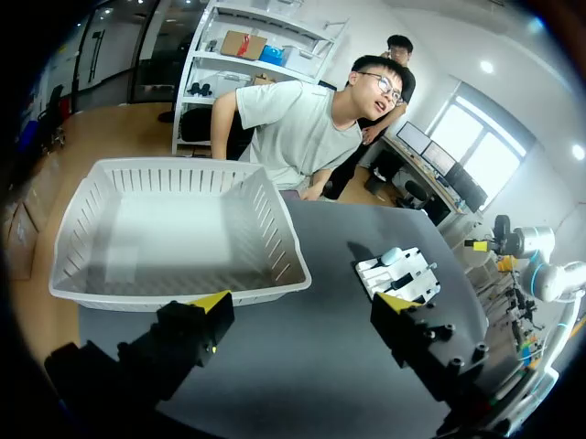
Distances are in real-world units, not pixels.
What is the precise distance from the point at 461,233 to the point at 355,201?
163.6 centimetres

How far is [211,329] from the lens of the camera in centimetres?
7.3

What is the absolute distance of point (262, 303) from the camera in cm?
25.1

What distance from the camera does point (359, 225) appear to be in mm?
483

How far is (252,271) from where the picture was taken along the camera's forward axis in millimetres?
281

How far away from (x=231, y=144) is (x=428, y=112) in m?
3.173

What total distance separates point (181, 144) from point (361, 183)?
7.540ft

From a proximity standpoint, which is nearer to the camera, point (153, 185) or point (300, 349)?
point (300, 349)

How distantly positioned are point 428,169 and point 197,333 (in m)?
2.864

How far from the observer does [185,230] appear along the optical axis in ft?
0.888

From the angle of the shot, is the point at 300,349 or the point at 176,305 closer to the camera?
the point at 176,305

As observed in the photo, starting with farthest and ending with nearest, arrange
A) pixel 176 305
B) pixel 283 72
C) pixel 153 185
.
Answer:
1. pixel 283 72
2. pixel 153 185
3. pixel 176 305

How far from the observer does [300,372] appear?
198 millimetres

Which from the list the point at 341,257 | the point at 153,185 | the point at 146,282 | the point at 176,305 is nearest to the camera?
the point at 176,305

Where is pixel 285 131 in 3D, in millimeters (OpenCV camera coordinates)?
(-49, -277, 529)

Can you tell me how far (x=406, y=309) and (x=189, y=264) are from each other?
10.59 inches

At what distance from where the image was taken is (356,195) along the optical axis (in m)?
2.248

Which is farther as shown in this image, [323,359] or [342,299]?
[342,299]

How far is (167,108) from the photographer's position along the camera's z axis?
2.071 metres

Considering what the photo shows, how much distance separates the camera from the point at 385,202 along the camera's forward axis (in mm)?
2480

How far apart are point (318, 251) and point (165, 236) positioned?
0.897 feet

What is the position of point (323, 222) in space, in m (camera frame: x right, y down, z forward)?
(0.050, -0.002, 0.432)

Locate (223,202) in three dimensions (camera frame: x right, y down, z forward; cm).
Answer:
(-14.7, -4.0, 34.4)
